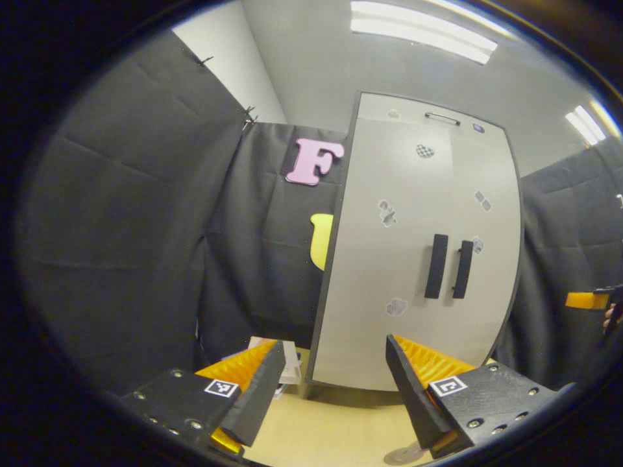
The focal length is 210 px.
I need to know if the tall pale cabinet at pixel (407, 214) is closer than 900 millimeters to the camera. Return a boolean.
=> True
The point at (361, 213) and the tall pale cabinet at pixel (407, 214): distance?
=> The vector from the point at (361, 213) to the tall pale cabinet at pixel (407, 214) has a length of 114 millimeters.
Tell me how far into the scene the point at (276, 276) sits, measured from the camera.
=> The point at (276, 276) sits 1072 millimeters from the camera.
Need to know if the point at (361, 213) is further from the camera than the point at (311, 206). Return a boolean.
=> False
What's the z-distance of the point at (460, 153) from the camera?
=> The estimated depth of the point at (460, 153) from the camera is 456 millimeters.
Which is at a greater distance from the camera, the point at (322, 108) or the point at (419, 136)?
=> Ranking the point at (322, 108) and the point at (419, 136) by depth, the farther comes out as the point at (322, 108).
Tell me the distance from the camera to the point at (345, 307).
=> The point at (345, 307) appears at a camera distance of 486 millimeters.
